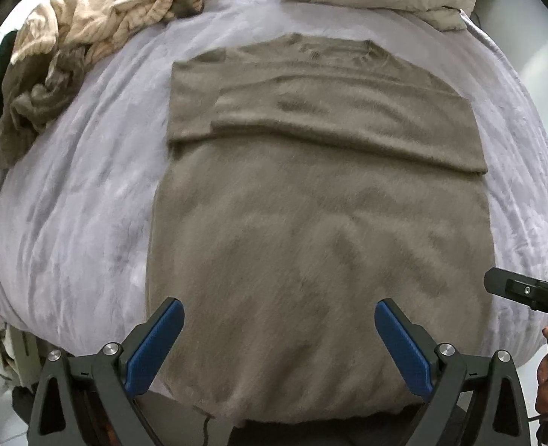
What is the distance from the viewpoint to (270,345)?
18.3cm

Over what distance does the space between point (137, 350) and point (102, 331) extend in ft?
0.723

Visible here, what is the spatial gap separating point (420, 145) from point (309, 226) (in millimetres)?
180

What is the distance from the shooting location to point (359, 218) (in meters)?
0.213

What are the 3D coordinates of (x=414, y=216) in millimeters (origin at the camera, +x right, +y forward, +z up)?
(148, 214, 8)

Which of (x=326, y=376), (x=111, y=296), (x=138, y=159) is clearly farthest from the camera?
(x=138, y=159)

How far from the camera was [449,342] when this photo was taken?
176 mm

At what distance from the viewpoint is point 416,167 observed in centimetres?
22.9

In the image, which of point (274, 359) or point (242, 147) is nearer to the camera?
point (274, 359)

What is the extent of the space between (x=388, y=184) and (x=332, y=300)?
5.27 inches

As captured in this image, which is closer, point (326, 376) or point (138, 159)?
point (326, 376)

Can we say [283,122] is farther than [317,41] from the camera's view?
No

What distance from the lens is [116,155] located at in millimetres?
258

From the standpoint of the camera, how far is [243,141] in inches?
9.48

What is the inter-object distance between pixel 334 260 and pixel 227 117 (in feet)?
0.623

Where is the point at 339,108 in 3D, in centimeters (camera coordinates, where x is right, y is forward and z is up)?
(7.6, 24.1, 13.4)

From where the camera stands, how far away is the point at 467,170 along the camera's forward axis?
22.7 cm

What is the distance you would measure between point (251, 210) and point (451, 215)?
0.229 metres

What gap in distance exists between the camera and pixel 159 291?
0.206 m

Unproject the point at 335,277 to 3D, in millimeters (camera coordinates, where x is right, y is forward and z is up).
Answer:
(54, 196, -48)

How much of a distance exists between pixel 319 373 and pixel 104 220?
0.292 m

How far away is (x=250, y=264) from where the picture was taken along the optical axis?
0.202 meters

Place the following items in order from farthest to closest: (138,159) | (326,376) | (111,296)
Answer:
1. (138,159)
2. (111,296)
3. (326,376)
